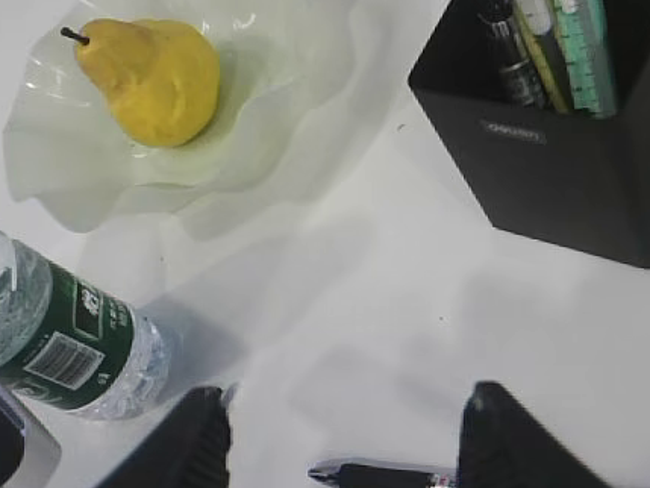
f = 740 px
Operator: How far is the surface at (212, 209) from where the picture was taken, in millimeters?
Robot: Approximately 425 mm.
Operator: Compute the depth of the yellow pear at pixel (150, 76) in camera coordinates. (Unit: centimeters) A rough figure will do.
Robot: Approximately 41 cm.
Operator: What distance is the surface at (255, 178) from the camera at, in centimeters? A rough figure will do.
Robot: Roughly 42 cm.
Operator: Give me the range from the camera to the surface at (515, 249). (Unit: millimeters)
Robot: It's about 319 mm away.
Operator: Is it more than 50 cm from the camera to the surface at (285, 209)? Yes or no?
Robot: No
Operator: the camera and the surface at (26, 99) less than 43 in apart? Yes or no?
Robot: Yes
